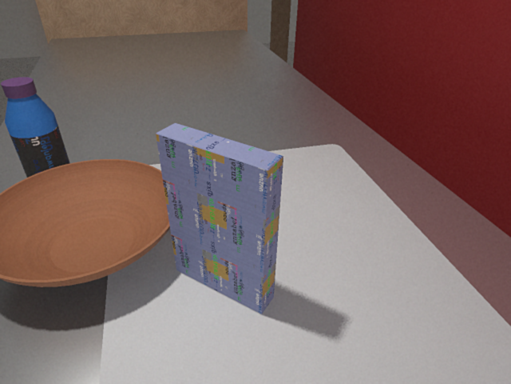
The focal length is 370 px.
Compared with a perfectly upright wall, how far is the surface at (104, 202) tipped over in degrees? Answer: around 56 deg
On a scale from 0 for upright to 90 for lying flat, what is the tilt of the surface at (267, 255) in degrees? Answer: around 0 deg
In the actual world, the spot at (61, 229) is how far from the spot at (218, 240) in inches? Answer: around 8in
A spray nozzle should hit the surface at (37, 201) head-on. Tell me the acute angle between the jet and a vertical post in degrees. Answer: around 43 deg
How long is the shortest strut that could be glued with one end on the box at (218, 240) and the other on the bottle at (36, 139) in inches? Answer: around 8in
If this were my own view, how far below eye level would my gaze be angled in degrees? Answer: around 35 deg
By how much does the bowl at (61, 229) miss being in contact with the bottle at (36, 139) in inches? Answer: around 1in
